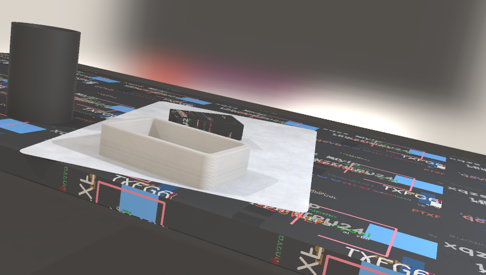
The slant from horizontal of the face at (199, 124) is 89 deg.
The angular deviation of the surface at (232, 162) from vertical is 0 deg.
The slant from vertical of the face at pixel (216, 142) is 0 deg.
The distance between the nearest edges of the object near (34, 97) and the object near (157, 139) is 11 cm.
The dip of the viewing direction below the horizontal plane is 12 deg.
